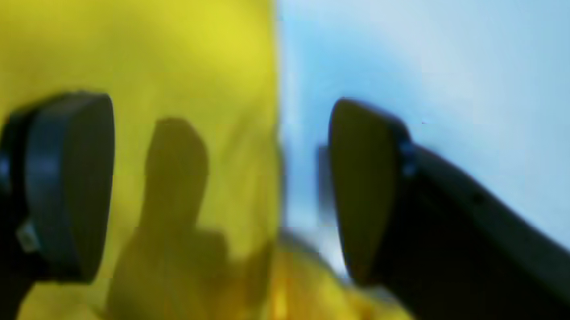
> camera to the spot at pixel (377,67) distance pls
The spot at pixel (377,67) appears at a camera distance of 15.9 centimetres.
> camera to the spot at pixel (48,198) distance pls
The spot at pixel (48,198) appears at a camera distance of 7.4 centimetres.
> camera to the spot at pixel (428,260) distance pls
The spot at pixel (428,260) appears at a camera distance of 8.3 centimetres.
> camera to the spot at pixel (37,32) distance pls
The spot at pixel (37,32) appears at a camera distance of 15.9 centimetres.
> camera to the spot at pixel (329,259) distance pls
The spot at pixel (329,259) appears at a camera distance of 16.8 centimetres.
